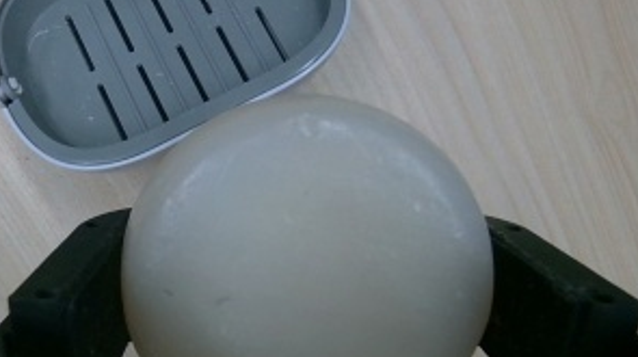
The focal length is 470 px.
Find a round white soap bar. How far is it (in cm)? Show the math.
Location: (308, 273)
Endpoints: (124, 276), (492, 276)
Size in the image = 492 - 124 = 368 px
Physical size: about 6.4 cm
Depth = focal length * physical size / size in the image = 470 * 6.4 / 368 = 8.2 cm
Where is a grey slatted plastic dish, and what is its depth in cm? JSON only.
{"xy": [128, 42], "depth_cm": 19.1}
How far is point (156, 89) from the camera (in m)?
0.191
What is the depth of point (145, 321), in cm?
8.2
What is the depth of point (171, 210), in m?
0.076
